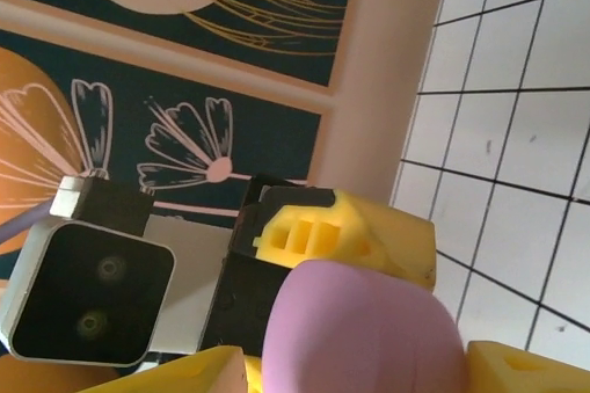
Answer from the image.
<question>displacement to the pink-purple charging case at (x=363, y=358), fingertip origin, gripper axes
Measure in m.</question>
<answer>right by 0.001m, up by 0.010m, back by 0.007m</answer>
